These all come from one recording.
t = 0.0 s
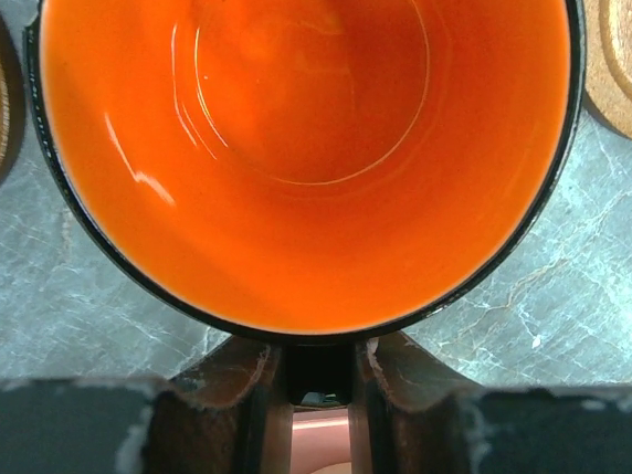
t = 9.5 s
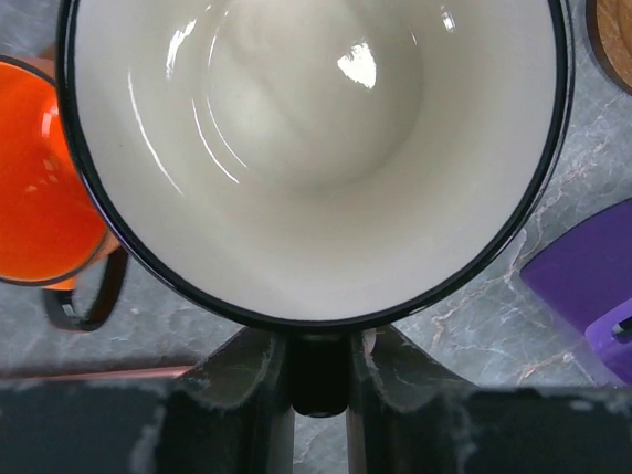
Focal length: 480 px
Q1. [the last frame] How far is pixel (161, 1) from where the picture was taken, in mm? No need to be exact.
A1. It's about 96 millimetres away.

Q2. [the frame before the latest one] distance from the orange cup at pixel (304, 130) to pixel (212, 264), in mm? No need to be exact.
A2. 69 millimetres or so.

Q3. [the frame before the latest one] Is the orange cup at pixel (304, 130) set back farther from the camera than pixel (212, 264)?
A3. Yes

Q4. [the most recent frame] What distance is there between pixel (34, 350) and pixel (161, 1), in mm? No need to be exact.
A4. I get 299 millimetres.

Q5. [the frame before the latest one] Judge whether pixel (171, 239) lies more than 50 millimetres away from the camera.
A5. Yes

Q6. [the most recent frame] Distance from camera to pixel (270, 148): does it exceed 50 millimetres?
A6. Yes

